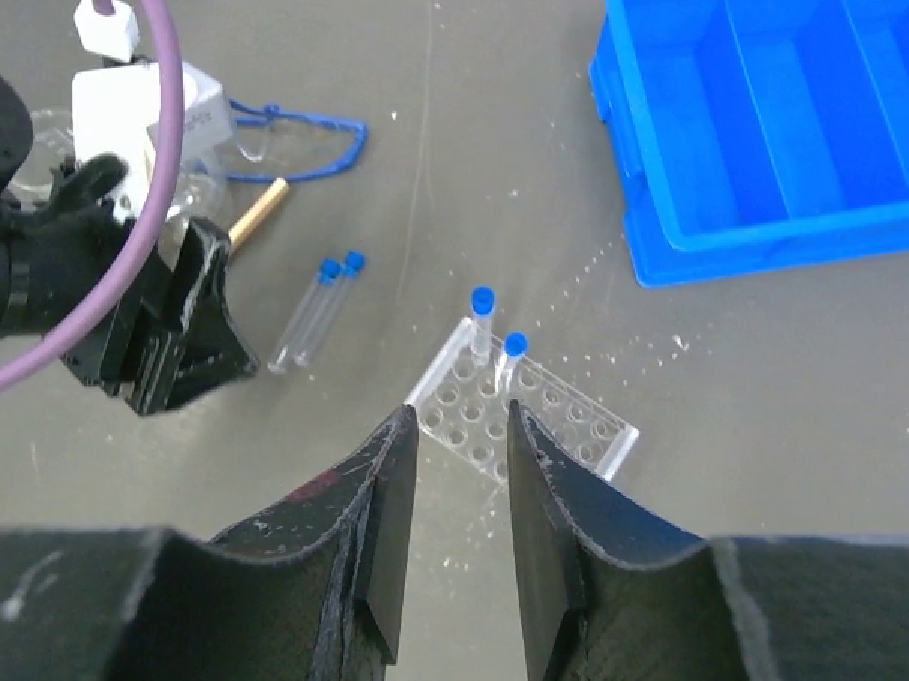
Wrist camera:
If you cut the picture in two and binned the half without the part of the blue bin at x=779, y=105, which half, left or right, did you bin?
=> left
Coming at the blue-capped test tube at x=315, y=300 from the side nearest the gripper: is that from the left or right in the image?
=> right
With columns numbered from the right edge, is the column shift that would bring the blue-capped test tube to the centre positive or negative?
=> negative
